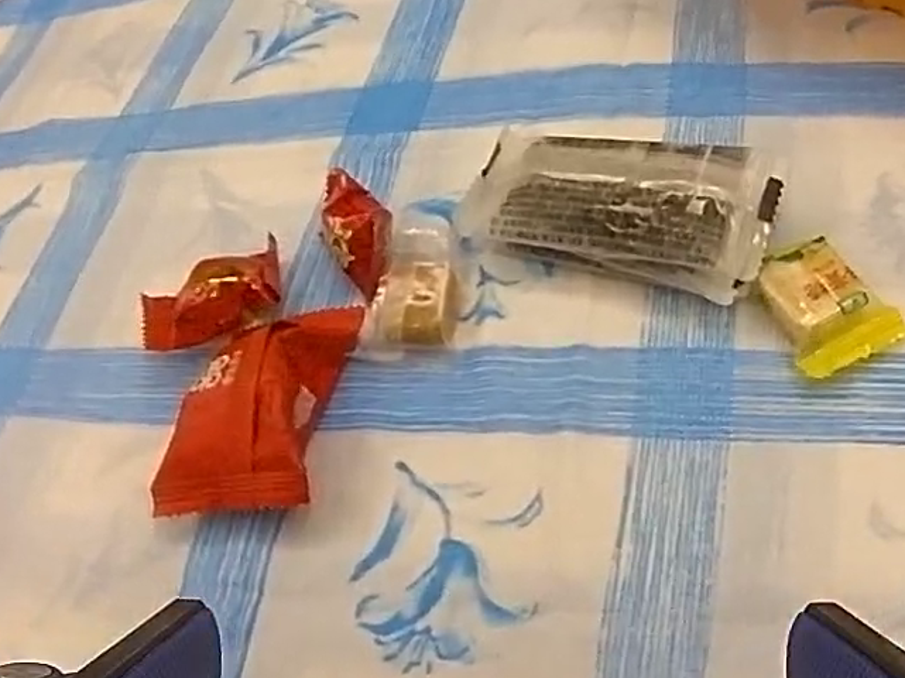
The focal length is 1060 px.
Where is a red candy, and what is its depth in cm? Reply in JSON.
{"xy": [353, 219], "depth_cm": 30.8}
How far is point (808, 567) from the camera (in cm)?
23.4
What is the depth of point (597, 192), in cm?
28.9
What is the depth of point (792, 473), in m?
0.248
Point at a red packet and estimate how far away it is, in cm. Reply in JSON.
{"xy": [228, 288], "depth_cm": 30.5}
